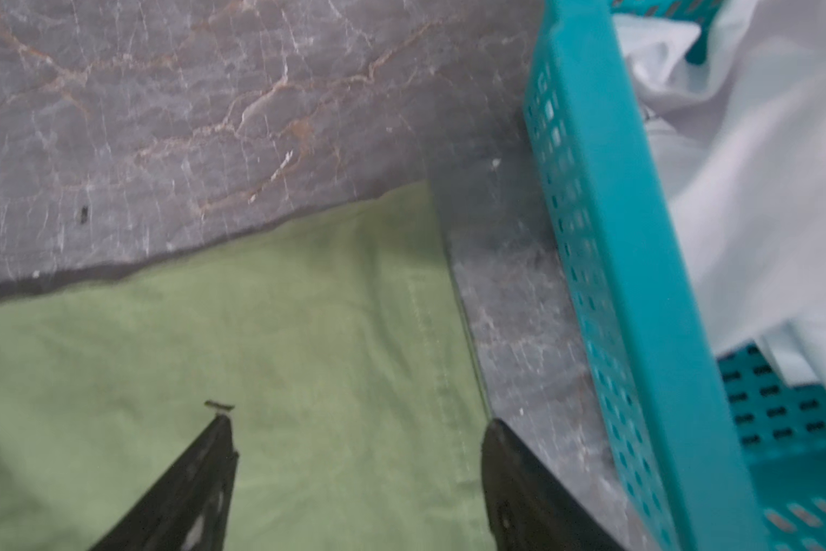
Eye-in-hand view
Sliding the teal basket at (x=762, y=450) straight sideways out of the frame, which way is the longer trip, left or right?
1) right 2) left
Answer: 2) left
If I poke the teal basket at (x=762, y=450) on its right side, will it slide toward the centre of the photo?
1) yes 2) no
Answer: 1) yes
